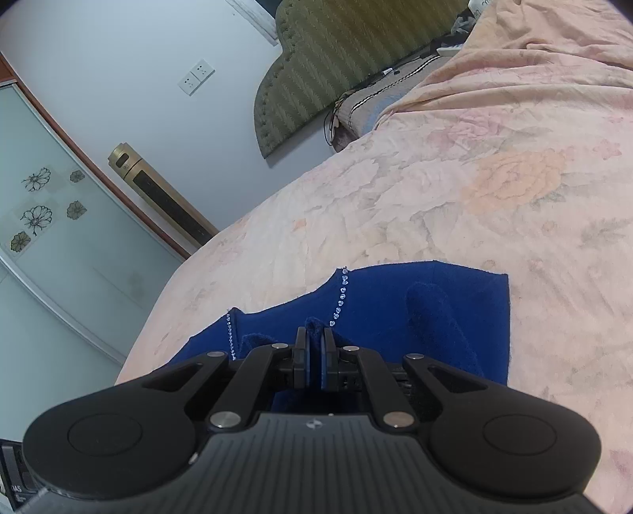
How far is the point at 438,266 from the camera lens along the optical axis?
0.203 metres

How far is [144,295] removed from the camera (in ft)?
3.879

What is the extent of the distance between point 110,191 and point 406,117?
1.491m

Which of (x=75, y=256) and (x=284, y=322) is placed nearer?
(x=284, y=322)

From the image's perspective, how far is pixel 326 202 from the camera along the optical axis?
0.422 metres

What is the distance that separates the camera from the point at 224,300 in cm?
42.9

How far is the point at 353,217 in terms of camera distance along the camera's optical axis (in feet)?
1.123

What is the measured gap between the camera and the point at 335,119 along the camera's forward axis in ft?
3.573

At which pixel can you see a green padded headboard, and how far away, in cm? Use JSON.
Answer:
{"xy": [336, 59], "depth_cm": 102.0}

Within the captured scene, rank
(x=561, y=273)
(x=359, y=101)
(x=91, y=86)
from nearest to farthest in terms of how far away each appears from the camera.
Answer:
1. (x=561, y=273)
2. (x=359, y=101)
3. (x=91, y=86)

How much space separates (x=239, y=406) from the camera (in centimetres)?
6.0

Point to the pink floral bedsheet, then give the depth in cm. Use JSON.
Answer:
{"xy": [495, 178], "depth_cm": 21.6}

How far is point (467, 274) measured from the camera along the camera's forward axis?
0.180 metres

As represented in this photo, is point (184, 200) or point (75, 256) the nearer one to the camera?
point (75, 256)

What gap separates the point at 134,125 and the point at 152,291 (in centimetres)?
82.3

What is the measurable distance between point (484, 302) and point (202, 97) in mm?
1373

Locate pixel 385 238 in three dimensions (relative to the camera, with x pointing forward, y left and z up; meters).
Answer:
(0.273, -0.069, 0.025)

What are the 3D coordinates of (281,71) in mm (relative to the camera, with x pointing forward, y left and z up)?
(1046, 129, 811)

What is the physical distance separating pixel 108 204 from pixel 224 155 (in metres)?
0.666
